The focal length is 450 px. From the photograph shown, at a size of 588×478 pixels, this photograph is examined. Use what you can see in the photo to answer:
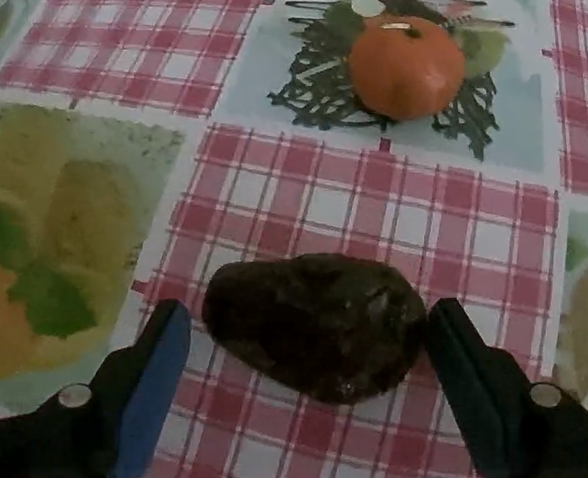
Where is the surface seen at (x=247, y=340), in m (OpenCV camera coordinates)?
(-0.011, 0.025, 0.107)

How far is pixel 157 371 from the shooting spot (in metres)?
0.090

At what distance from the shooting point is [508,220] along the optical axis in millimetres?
131

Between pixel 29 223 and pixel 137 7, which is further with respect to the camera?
pixel 137 7

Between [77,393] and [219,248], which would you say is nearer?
[77,393]

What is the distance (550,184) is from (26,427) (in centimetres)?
15.8

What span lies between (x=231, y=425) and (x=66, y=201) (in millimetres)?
97

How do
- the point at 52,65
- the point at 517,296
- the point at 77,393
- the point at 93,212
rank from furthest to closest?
1. the point at 52,65
2. the point at 93,212
3. the point at 517,296
4. the point at 77,393

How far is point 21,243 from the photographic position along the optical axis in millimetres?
146

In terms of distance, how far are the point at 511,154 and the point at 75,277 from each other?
0.500 ft

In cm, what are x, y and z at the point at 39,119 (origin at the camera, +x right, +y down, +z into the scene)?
(-10.8, -4.7, 16.3)

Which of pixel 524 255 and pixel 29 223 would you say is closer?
pixel 524 255

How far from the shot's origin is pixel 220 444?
11.9 cm

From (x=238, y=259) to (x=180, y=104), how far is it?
0.064 m

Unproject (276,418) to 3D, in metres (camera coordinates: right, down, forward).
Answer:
(-0.005, 0.051, 0.120)

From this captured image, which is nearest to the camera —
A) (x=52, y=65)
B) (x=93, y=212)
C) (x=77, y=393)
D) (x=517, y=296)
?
(x=77, y=393)

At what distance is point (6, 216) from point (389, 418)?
6.03 inches

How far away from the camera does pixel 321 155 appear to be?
0.475 feet

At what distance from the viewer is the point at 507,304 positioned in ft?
0.404

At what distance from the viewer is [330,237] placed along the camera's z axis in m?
0.136

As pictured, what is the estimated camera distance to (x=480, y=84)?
0.148 metres

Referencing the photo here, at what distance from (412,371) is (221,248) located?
6.7 centimetres

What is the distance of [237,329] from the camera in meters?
0.108
